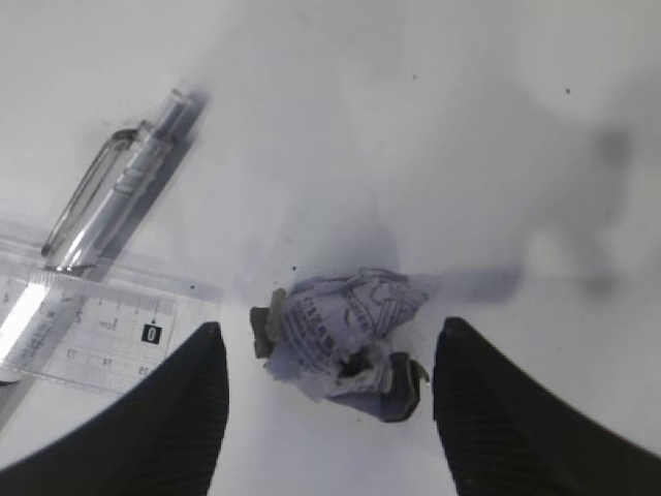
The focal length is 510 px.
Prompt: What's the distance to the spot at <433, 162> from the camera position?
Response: Around 144 millimeters.

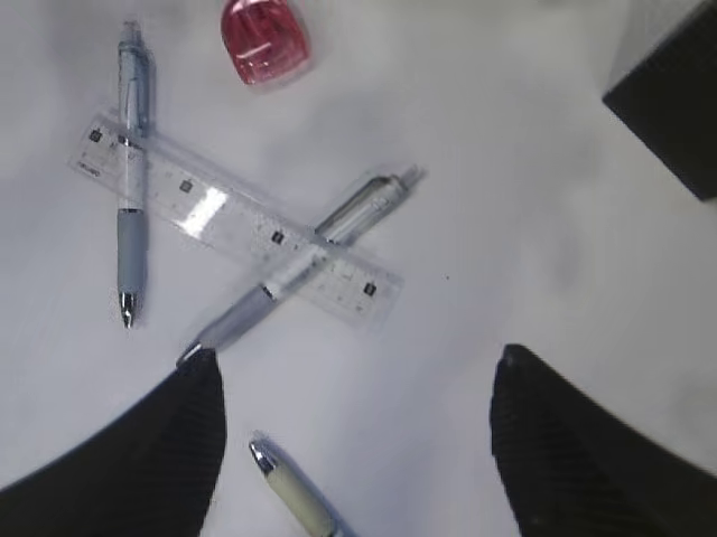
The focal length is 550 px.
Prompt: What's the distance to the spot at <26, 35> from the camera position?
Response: Around 288 millimeters.

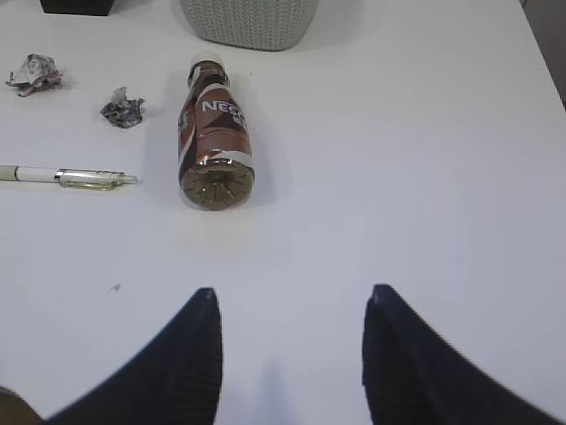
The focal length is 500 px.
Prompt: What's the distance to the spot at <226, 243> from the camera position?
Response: Around 389 millimeters.

